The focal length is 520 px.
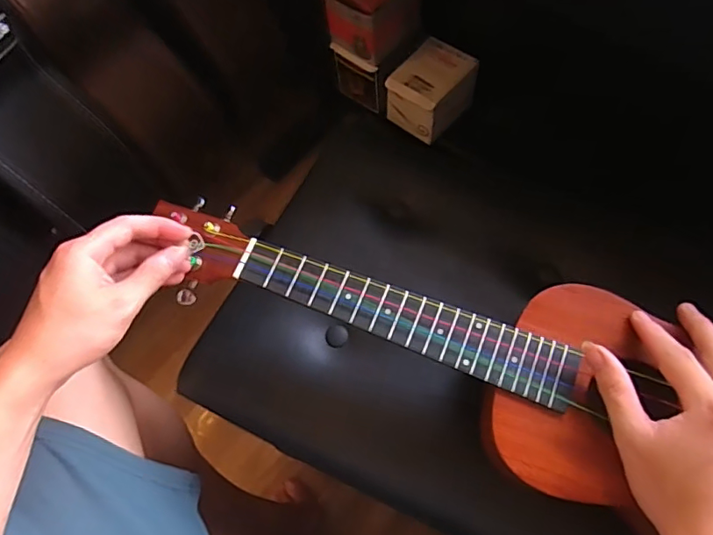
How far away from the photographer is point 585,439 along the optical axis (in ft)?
1.15

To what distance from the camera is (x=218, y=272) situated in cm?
44.0

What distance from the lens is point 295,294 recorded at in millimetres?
400

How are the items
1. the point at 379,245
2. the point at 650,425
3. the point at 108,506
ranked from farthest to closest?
the point at 379,245
the point at 108,506
the point at 650,425

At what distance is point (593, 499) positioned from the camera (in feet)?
1.09

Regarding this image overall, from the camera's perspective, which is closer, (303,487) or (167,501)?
(167,501)

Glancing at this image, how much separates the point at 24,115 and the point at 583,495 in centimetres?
85.1

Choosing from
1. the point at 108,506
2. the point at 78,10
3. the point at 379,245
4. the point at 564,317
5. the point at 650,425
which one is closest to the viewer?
the point at 650,425

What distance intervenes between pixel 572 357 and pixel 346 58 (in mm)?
886

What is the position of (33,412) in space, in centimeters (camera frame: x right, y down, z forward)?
(-20.3, 9.1, 32.7)

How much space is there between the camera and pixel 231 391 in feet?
1.54

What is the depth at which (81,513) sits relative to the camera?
16.03 inches

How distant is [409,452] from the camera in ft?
1.44

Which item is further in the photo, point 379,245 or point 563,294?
point 379,245

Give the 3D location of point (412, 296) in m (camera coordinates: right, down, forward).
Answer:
(0.042, 0.022, 0.392)

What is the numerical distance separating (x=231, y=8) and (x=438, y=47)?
419 millimetres

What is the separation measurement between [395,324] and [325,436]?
0.13m

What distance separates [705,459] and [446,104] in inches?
35.54

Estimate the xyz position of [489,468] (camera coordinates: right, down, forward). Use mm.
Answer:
(108, 163, 422)

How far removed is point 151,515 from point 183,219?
0.25 meters

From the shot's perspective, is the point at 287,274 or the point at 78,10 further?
the point at 78,10

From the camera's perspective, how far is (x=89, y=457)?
432 mm

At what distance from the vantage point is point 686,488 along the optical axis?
294 millimetres
